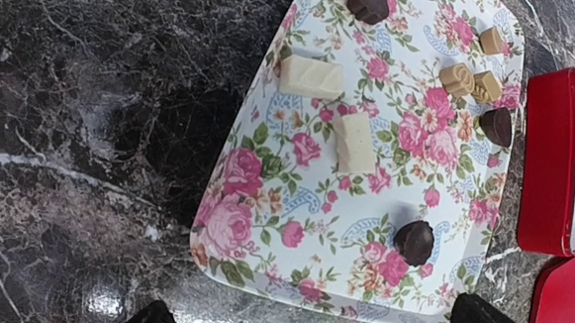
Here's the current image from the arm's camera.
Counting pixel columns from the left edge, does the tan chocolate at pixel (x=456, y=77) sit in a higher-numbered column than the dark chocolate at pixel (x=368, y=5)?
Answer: yes
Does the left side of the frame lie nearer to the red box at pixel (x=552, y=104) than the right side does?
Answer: no
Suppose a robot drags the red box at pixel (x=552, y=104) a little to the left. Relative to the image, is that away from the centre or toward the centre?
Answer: toward the centre
